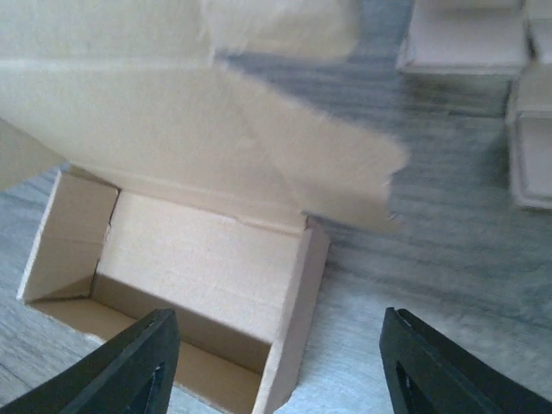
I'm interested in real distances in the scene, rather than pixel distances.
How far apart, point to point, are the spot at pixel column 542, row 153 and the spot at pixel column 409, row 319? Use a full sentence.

From the spot at pixel column 542, row 153 to the spot at pixel column 409, row 319 it is 4.8 inches.

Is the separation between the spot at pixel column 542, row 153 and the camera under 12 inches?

yes

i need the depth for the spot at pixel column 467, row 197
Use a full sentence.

The distance from the camera to the spot at pixel column 467, row 197 is 7.1 inches.

